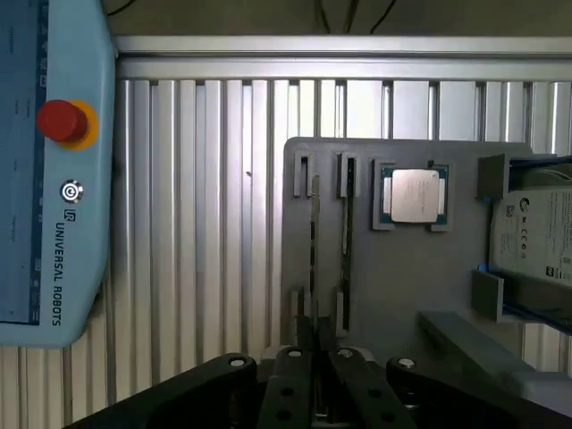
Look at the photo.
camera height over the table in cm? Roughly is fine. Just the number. 30
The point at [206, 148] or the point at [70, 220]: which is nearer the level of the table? point at [206, 148]
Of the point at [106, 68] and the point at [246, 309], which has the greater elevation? point at [106, 68]
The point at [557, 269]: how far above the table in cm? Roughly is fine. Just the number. 9
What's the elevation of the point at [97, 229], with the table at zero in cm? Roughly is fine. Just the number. 4
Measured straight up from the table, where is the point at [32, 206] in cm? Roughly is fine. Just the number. 4
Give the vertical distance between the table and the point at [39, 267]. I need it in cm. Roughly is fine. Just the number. 4
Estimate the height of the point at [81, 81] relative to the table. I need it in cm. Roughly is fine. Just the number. 5
